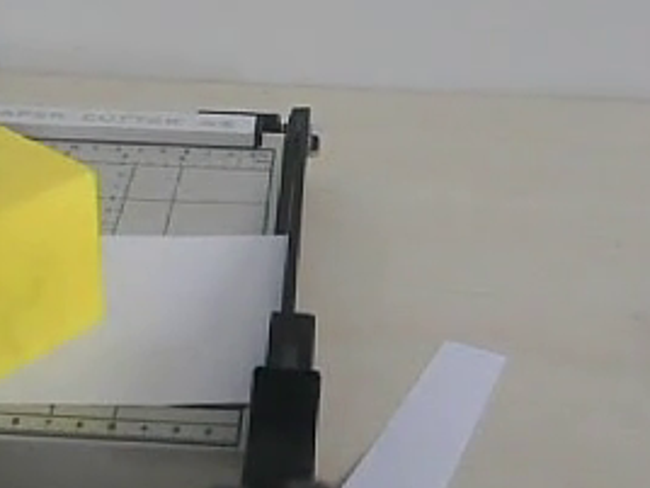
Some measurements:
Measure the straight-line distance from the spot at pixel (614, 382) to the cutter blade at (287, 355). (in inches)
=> 6.4in.
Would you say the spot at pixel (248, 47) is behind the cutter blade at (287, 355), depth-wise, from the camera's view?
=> Yes.
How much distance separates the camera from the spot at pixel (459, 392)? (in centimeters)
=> 45.3cm.
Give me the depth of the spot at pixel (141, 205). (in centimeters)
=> 49.2cm.
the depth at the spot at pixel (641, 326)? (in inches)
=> 19.4in.
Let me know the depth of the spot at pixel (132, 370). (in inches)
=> 15.5in.
